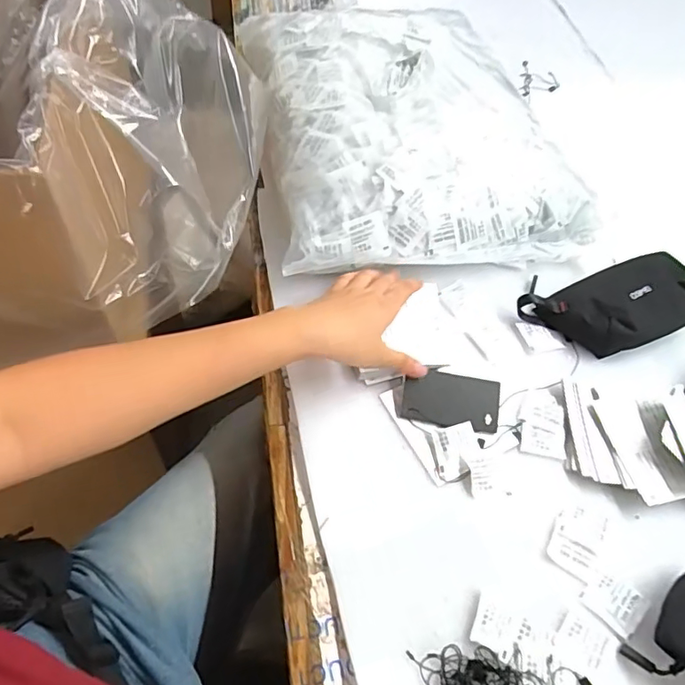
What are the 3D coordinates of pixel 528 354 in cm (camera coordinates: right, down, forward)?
(19.1, 1.3, 56.6)

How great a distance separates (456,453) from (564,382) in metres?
0.145

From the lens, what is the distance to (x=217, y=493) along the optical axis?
1.739ft

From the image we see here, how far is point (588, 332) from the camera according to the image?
562 mm

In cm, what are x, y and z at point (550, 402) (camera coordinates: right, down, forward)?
(20.1, 5.8, 53.0)

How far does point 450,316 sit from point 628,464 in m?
0.215

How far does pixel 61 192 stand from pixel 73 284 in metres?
0.085

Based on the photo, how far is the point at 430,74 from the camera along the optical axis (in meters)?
0.659

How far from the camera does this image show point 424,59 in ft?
2.186

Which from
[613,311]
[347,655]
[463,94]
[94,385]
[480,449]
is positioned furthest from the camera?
[463,94]

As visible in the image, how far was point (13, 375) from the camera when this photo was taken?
330 millimetres

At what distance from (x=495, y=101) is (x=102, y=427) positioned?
575 millimetres

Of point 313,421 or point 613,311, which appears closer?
point 313,421

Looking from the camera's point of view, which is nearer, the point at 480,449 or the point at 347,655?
the point at 347,655

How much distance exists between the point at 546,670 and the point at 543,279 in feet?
1.306

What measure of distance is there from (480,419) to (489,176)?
26.1 centimetres

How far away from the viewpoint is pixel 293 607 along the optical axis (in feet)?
1.328

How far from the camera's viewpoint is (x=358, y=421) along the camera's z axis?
0.499 meters

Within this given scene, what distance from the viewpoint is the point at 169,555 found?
46.1 cm

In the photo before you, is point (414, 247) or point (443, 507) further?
point (414, 247)

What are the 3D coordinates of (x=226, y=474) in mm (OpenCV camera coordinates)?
(-117, 134, 544)

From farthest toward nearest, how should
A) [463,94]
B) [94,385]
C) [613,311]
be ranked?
1. [463,94]
2. [613,311]
3. [94,385]

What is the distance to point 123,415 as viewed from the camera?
0.362 metres
